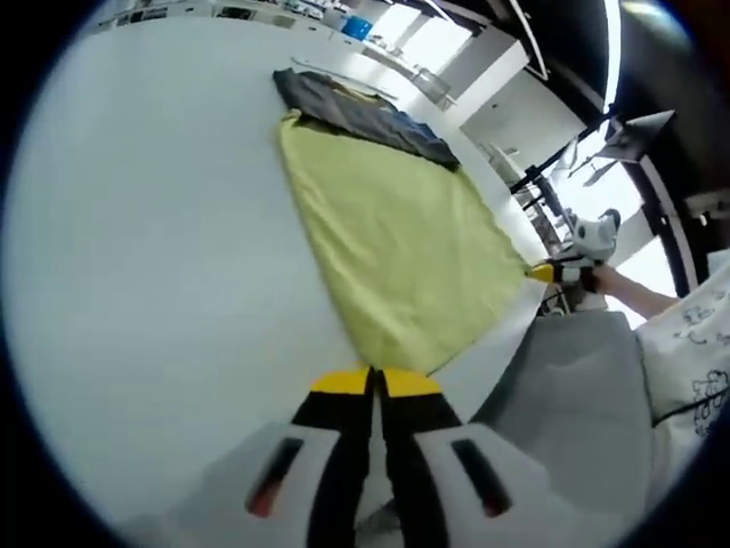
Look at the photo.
Input: depth from camera for the point at <504, 209>
Options: 34.5 cm | 15.2 cm | 52.0 cm | 22.9 cm
Output: 52.0 cm
Input: Which one is more distant from the lens: the point at <455, 171> or the point at <359, 169>?
Options: the point at <455, 171> | the point at <359, 169>
Output: the point at <455, 171>
Input: Which one is farther, camera-wise: the point at <507, 138> or the point at <367, 280>?
Options: the point at <507, 138> | the point at <367, 280>
Output: the point at <507, 138>
Input: Let me know the depth of the point at <481, 289>.
Options: 44.4 cm | 80.1 cm | 24.6 cm | 13.7 cm
Output: 24.6 cm
Input: What is the depth value of the point at <535, 346>?
Options: 27.0 cm | 18.6 cm
Output: 27.0 cm
Input: need distance the point at <535, 346> to the point at <481, 289>
Options: 7.2 cm | 54.5 cm | 27.7 cm | 14.1 cm
Output: 14.1 cm
